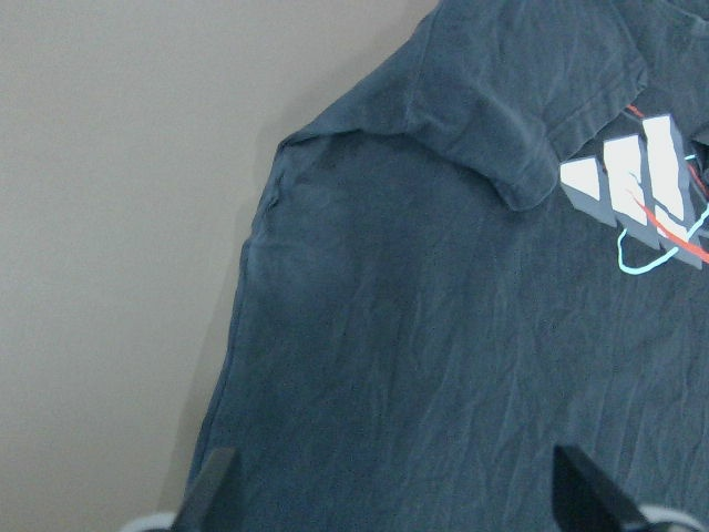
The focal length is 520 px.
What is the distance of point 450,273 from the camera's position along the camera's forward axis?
33.2 centimetres

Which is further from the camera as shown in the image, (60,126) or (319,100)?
(319,100)

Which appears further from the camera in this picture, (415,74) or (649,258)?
(649,258)

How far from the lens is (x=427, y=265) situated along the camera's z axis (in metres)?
0.328

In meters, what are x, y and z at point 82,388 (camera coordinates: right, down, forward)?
(-0.135, 0.059, 0.255)

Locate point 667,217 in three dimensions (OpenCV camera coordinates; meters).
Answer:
(0.246, -0.040, 0.406)

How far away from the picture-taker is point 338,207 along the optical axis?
12.38 inches

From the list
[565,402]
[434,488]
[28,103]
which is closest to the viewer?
[28,103]

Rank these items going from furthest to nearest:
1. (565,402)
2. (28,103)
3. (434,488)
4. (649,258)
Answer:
(649,258), (565,402), (434,488), (28,103)

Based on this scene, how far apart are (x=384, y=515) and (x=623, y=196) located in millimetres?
287

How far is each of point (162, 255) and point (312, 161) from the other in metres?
0.105

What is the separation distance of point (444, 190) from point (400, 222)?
0.136ft

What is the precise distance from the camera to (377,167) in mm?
331

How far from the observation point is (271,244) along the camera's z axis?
0.292 meters

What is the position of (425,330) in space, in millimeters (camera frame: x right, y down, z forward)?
(43, 38, 314)

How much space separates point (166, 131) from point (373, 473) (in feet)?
0.734

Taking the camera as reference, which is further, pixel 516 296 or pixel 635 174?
pixel 635 174

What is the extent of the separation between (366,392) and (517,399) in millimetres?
107

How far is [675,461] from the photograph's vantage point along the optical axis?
370mm

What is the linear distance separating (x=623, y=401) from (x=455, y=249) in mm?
163

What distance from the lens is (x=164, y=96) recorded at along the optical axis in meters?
0.292

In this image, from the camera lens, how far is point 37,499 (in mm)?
241

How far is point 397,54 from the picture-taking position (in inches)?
13.39
